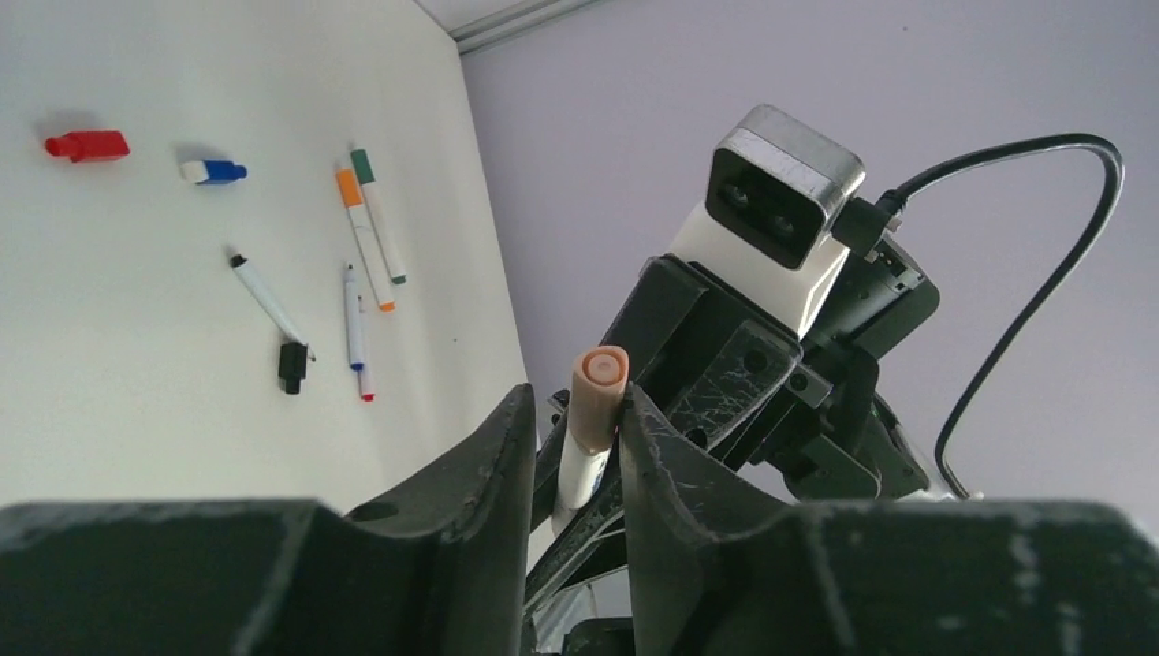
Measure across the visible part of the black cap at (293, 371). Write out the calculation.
Real size ~ 3.4 cm
Edge pixels: (293, 342), (293, 394)
Apparent size = 394 - 342 = 52 px
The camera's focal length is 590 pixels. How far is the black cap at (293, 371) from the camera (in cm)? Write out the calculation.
Depth = focal length * real size / apparent size = 590 * 3.4 / 52 = 38.6 cm
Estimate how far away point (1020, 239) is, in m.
0.68
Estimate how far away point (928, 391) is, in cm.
70.9
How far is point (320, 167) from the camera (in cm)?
47.0
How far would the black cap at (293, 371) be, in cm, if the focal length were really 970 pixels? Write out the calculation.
Depth = focal length * real size / apparent size = 970 * 3.4 / 52 = 63.4 cm
